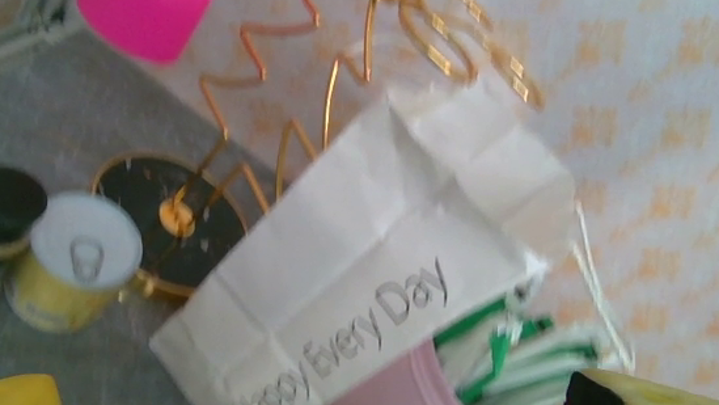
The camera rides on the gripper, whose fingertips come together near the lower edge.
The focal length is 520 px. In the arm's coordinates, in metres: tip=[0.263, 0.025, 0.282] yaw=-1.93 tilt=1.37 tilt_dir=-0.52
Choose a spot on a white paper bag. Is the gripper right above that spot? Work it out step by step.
White paper bag: at (360, 285)
Spot straight below the gripper: below the picture
Error right in the picture ≈ 0.104 m
Error up in the picture ≈ 0.139 m
Picture right, in the arm's axes = (cos(yaw), sin(yaw)) = (cos(-1.93), sin(-1.93)) = (-0.352, -0.936)
Picture up, in the arm's axes = (-sin(yaw), cos(yaw)) = (0.936, -0.352)
Move = error right × picture right + error up × picture up = 0.104 × (-0.352, -0.936) + 0.139 × (0.936, -0.352) = (0.093, -0.146) m
New position = tip + move = (0.263, 0.025) + (0.093, -0.146) = (0.356, -0.121) m
Distance to move = √(0.093² + (-0.146)²) = 0.173 m
Lined up (within 0.02 m)? 0.173 ≥ 0.02, so no
